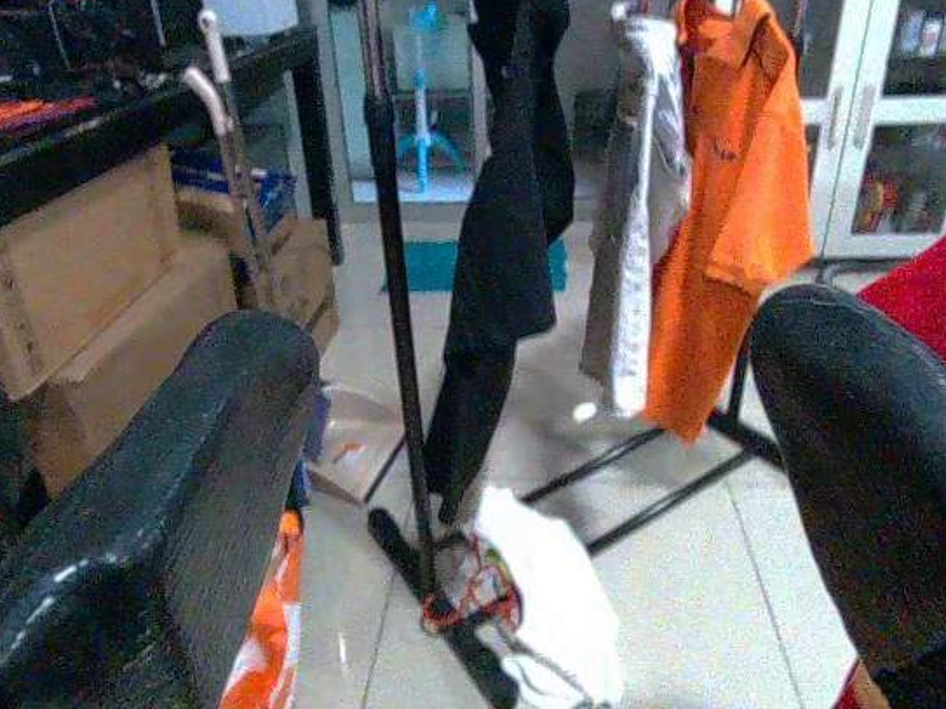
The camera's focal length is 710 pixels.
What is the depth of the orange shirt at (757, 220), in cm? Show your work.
True size: about 15.7 cm
Edge pixels: (686, 214), (812, 226)
Size in the image = sqrt((812 - 686)^2 + (226 - 214)^2) = 127 px
Depth = focal length * true size / size in the image = 710 * 15.7 / 127 = 87.8 cm
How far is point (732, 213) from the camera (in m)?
0.826
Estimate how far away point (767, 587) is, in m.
1.004
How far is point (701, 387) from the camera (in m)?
1.025
